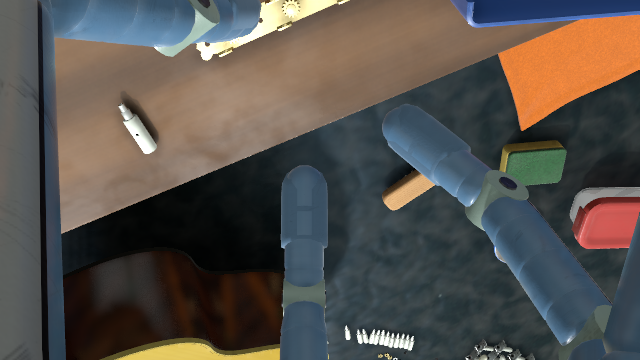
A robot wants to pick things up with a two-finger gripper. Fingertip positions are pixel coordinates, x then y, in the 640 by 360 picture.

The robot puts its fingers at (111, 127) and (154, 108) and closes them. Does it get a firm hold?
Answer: Yes

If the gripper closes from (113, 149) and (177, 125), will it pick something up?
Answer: Yes

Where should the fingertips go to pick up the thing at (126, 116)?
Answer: [[115, 134], [159, 115]]

